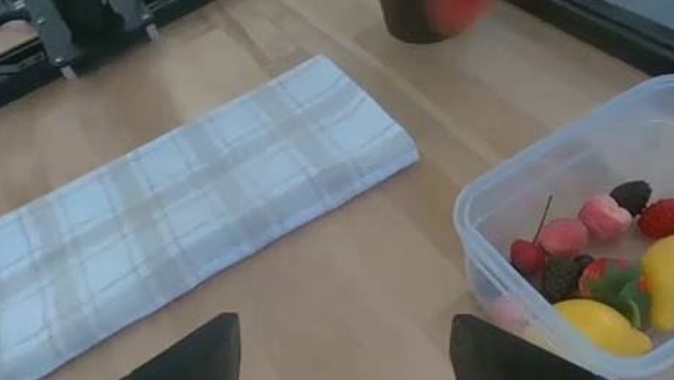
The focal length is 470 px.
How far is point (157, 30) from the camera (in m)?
0.578
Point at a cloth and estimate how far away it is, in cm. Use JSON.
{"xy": [78, 263], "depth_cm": 37.0}
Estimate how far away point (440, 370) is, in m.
0.291
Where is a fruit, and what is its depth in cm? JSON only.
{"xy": [660, 222], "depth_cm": 29.7}
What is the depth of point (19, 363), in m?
0.332
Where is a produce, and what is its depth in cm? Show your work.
Position in the image: (563, 238)
Edges: (539, 237), (586, 237)
Span in the image = 586 - 539 = 47 px
Physical span ≈ 2.9 cm
Distance = focal length × physical span / span in the image = 470 × 2.9 / 47 = 29.0 cm
